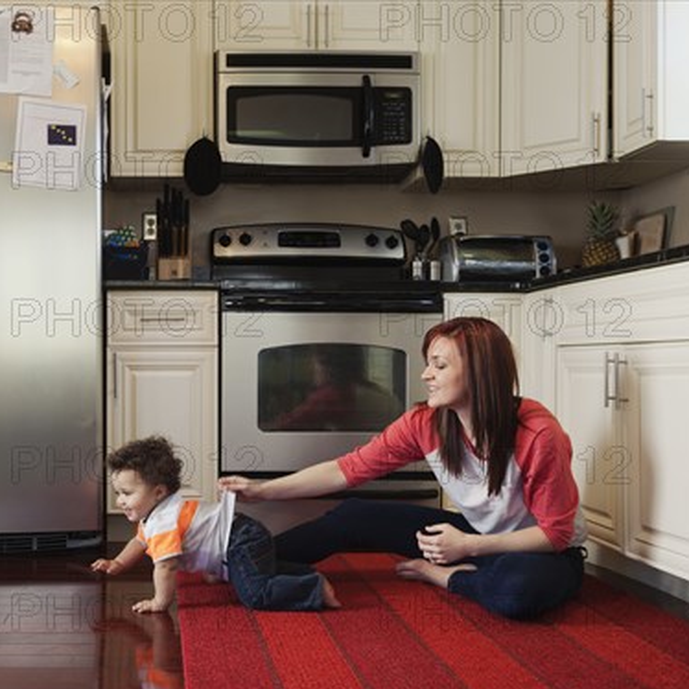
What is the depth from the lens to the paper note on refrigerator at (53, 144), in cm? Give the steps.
Edge pixels: (48, 100), (48, 189)
Actual size across the view ~ 27.9 cm
Size in pixels = 189 - 100 = 89 px
Focal length ~ 1020 px
Depth = focal length * actual size / size in pixels = 1020 * 27.9 / 89 = 319.8 cm
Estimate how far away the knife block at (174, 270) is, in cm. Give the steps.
Edge pixels: (156, 268), (191, 268)
Actual size across the view ~ 11.8 cm
Size in pixels = 191 - 156 = 35 px
Depth = focal length * actual size / size in pixels = 1020 * 11.8 / 35 = 343.9 cm
